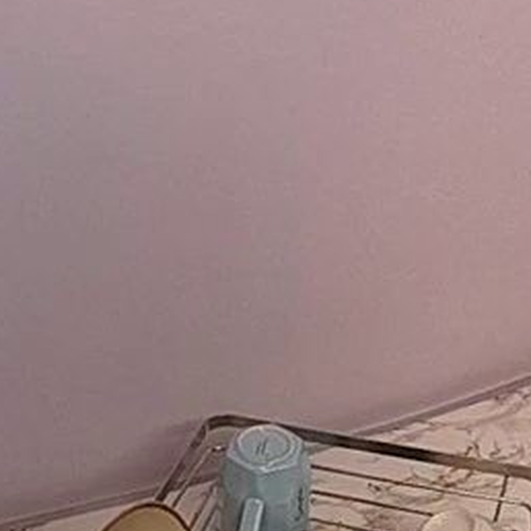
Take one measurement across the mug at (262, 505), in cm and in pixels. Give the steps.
True size: about 6.8 cm
Edge pixels: (223, 505), (307, 505)
Size in the image = 307 - 223 = 84 px
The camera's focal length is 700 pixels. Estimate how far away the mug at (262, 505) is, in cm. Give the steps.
Depth = focal length * true size / size in the image = 700 * 6.8 / 84 = 56.7 cm
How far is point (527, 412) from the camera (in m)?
0.781
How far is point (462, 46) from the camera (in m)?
0.618
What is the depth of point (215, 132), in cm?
57.7
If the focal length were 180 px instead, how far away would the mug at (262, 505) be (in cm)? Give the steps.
Depth = focal length * true size / size in the image = 180 * 6.8 / 84 = 14.6 cm
